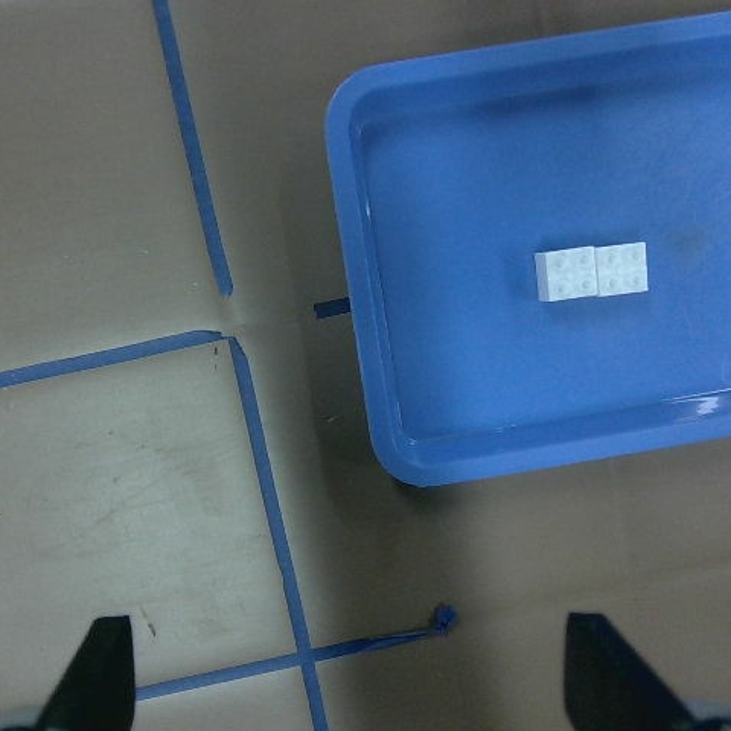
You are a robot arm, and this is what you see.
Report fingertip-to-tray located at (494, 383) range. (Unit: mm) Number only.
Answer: 351
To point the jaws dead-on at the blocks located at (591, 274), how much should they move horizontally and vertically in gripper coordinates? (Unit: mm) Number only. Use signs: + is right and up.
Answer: (176, 84)
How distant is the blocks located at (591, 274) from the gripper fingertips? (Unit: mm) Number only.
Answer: 368
